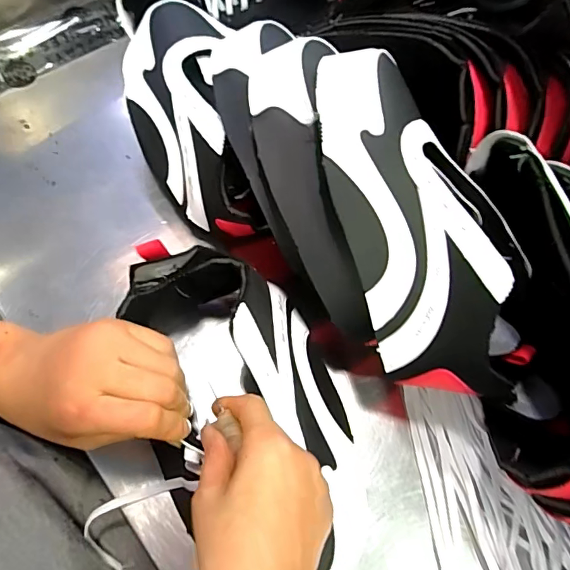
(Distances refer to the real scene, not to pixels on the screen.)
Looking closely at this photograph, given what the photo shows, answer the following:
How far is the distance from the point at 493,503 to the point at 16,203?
18.95 inches

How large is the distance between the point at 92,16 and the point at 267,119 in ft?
1.173

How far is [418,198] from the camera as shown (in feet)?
0.911

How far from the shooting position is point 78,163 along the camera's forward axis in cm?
44.7

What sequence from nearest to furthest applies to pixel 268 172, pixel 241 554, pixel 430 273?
pixel 241 554, pixel 430 273, pixel 268 172

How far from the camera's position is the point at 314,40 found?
31.8 centimetres

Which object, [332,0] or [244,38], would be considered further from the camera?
[332,0]

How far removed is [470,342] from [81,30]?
53.4cm

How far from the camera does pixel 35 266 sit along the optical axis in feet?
1.366

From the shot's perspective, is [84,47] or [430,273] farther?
[84,47]

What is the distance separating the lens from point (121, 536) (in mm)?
352

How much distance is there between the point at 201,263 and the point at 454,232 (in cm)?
17.2

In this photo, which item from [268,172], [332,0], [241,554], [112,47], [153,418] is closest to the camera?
[241,554]

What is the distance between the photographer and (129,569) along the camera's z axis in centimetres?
33.6

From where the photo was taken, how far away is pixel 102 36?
52.4 centimetres

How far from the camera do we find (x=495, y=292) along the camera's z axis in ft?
0.889

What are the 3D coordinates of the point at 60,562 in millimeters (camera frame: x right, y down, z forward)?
(-125, 155, 250)

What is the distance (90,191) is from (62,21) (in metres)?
0.237

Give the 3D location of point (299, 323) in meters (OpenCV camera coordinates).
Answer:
(0.012, 0.030, 0.350)

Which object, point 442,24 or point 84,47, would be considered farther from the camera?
point 84,47

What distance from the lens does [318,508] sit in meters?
0.236

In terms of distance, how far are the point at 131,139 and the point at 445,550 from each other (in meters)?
0.453

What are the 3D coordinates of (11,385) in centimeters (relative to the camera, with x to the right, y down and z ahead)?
(-16.2, 6.0, 26.6)
